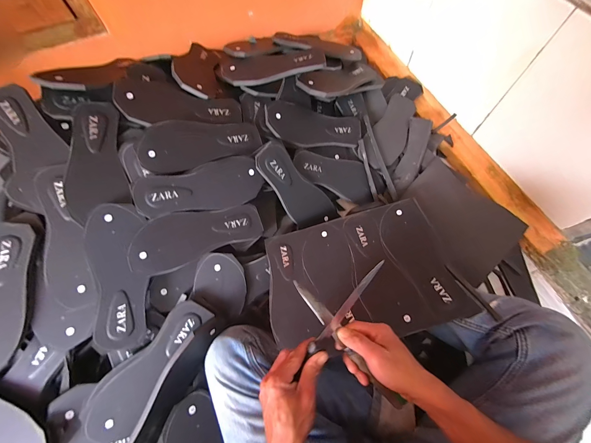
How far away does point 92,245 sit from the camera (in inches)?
17.27

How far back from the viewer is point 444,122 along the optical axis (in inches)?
28.60

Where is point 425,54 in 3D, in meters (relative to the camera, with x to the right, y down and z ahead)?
(0.364, -0.468, 0.722)

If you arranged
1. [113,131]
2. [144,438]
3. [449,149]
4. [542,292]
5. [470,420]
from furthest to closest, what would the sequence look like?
[449,149] > [542,292] > [113,131] > [144,438] > [470,420]

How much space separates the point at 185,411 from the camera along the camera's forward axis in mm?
454

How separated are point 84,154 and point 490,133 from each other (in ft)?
2.895

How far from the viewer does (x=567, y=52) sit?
442 millimetres

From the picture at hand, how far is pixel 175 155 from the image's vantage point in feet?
1.680

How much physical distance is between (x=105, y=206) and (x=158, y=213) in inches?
3.41

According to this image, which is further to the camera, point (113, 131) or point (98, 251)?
point (113, 131)

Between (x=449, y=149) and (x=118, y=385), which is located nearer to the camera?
(x=118, y=385)

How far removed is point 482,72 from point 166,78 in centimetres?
72.8

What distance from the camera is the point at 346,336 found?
0.347 metres

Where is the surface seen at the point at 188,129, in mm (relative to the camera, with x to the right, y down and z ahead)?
(-218, -188, 527)

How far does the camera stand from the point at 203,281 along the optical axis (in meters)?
0.509

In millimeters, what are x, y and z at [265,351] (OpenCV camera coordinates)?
(-55, 235, 467)

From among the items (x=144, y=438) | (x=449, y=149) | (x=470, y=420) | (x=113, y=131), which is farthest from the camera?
(x=449, y=149)

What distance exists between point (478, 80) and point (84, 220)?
891mm

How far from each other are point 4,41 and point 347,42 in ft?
3.129

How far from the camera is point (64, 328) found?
0.433 meters

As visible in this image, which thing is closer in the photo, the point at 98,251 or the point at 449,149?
the point at 98,251

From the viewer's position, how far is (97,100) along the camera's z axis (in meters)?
0.509

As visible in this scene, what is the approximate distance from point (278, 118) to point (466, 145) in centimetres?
50.9
